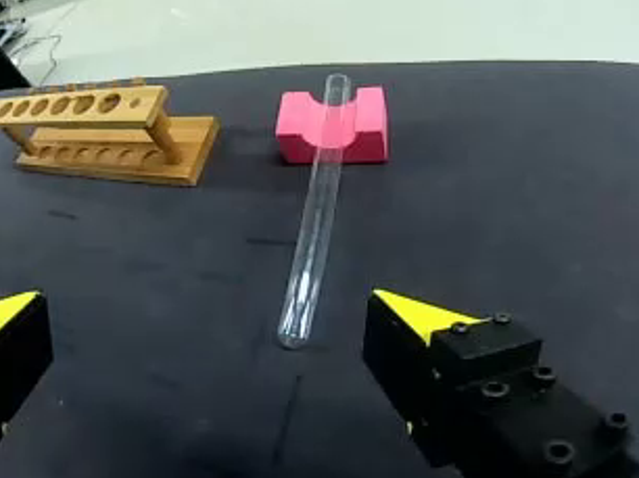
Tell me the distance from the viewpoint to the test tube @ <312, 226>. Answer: 314mm
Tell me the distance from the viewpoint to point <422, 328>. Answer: 94mm
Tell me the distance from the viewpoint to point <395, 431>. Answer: 239mm
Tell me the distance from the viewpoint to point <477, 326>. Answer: 88mm
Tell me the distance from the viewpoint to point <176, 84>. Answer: 425mm
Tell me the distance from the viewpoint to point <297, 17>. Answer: 1725mm
